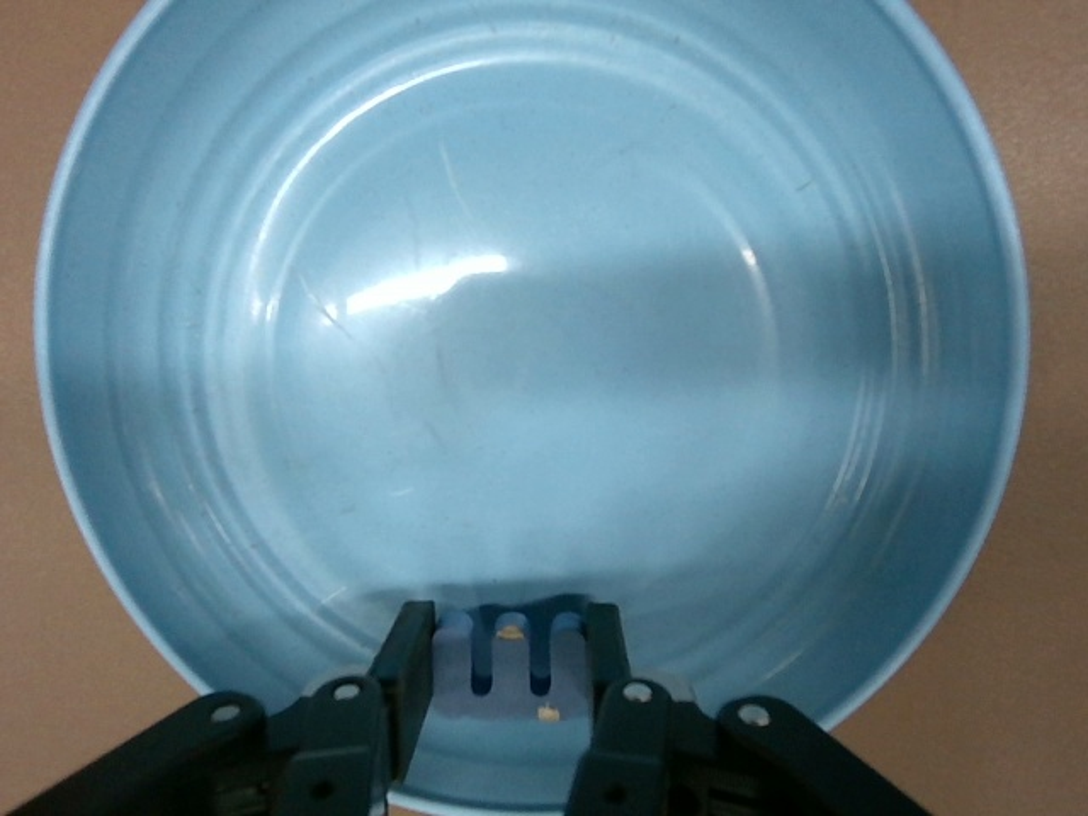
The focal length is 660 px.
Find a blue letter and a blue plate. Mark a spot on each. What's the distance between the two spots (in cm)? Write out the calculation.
Blue letter: at (507, 650), depth ≈ 14.9 cm
Blue plate: at (546, 221), depth ≈ 14.7 cm
Offset across the image ≈ 9.7 cm
Depth offset = 14.9 - 14.7 = 0.2 cm
Straight-line distance = √(offset across the image² + depth offset²) = √(9.7² + 0.2²) = 9.7 cm
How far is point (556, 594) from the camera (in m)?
0.163
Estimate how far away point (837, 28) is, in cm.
12.1
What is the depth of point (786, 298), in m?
0.146
